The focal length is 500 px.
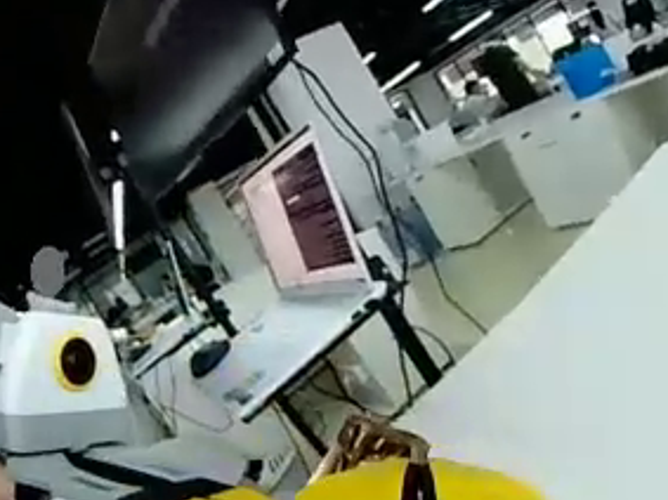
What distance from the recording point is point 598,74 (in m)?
2.357

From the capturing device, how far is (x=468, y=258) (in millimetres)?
3588

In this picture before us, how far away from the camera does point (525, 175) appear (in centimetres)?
291.1

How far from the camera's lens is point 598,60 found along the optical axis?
2.363 m

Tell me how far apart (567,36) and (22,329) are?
525.3cm

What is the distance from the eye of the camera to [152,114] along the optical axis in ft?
2.604

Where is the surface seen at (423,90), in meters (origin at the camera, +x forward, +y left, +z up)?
(4.816, -0.874, 1.616)

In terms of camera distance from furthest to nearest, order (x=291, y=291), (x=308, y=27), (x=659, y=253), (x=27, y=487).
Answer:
(x=308, y=27)
(x=291, y=291)
(x=659, y=253)
(x=27, y=487)

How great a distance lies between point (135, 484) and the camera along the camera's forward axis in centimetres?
18.4

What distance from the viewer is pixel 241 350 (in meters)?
0.800

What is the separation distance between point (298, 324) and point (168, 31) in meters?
0.470

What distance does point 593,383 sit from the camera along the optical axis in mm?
423

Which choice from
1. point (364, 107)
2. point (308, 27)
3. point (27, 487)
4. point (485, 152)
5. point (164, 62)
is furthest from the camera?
point (308, 27)

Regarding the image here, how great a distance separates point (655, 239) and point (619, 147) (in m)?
2.012

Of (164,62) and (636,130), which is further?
(636,130)

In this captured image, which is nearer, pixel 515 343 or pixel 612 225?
pixel 515 343

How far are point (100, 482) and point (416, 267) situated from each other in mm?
3954

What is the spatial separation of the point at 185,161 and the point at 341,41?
4286 mm

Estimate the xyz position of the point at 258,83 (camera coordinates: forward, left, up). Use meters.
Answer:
(0.549, 0.091, 0.189)

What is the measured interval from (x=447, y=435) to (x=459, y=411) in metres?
0.037

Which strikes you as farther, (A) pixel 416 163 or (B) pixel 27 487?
(A) pixel 416 163

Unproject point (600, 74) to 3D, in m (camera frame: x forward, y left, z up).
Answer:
(2.350, -1.442, 0.987)

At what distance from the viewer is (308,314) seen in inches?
30.18
